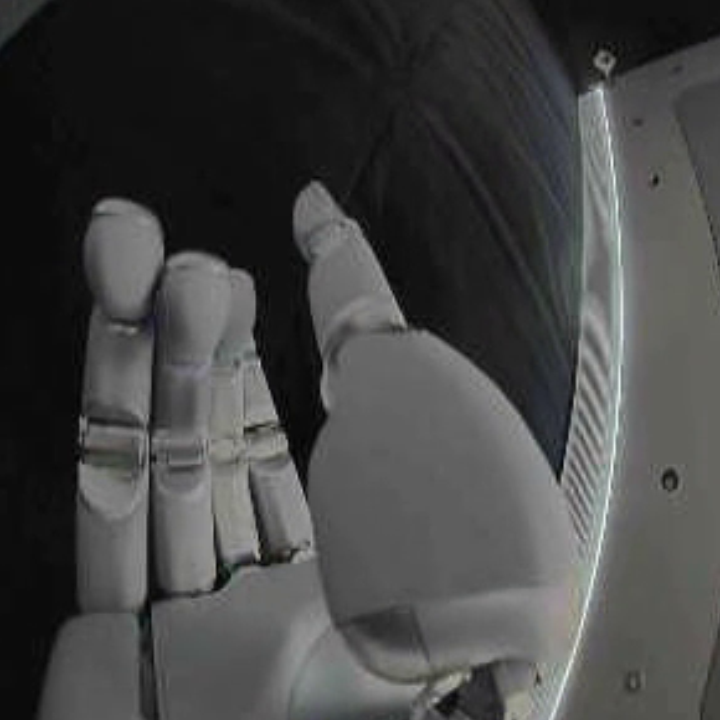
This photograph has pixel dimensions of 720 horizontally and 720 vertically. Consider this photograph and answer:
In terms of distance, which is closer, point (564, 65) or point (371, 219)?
point (371, 219)

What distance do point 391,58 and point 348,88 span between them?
234 mm

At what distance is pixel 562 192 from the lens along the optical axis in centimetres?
165.0

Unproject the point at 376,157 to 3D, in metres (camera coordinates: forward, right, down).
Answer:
(0.785, 0.048, -0.407)

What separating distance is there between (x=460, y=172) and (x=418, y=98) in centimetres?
23.4

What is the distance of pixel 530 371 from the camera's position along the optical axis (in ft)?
4.012

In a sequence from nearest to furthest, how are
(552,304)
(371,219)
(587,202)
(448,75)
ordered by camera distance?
(371,219) → (448,75) → (552,304) → (587,202)

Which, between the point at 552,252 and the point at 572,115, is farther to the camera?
the point at 572,115

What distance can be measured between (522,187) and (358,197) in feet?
3.105

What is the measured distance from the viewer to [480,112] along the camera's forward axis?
3.699 feet

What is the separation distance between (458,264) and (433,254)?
0.113 meters

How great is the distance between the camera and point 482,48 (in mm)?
1215

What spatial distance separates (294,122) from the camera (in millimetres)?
628

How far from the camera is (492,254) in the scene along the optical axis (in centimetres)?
109.0

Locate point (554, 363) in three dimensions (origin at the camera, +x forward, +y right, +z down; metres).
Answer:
(1.389, 0.887, 0.012)

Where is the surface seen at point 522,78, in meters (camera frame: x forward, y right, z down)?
(1.471, 0.914, -1.210)

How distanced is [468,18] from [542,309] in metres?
1.086

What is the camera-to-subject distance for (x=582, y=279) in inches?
68.83

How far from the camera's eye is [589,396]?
4.906 feet

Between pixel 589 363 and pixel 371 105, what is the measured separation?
4.954 ft

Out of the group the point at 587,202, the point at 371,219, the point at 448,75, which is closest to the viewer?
the point at 371,219

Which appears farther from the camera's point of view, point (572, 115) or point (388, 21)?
point (572, 115)

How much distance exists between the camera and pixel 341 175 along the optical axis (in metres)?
0.714
